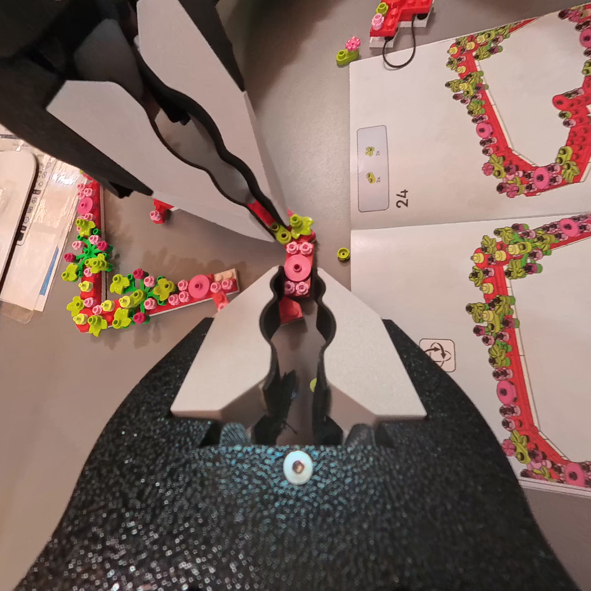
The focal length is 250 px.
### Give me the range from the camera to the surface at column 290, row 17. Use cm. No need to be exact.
Around 20 cm.

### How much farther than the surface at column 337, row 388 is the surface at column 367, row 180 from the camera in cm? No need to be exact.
Estimated 8 cm.

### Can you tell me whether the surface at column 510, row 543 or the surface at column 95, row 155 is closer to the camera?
the surface at column 510, row 543

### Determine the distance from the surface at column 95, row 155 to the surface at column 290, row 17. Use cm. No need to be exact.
~21 cm

